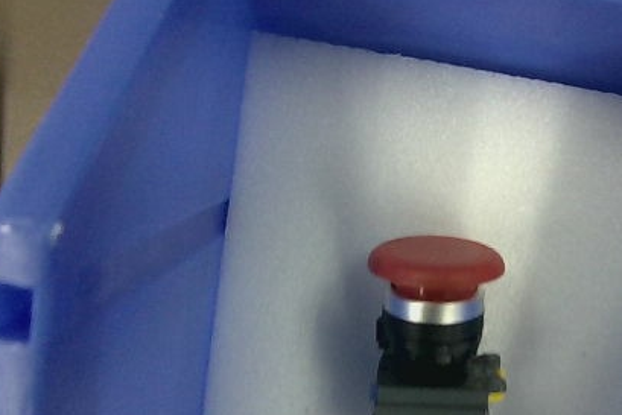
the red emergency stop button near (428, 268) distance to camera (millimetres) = 196
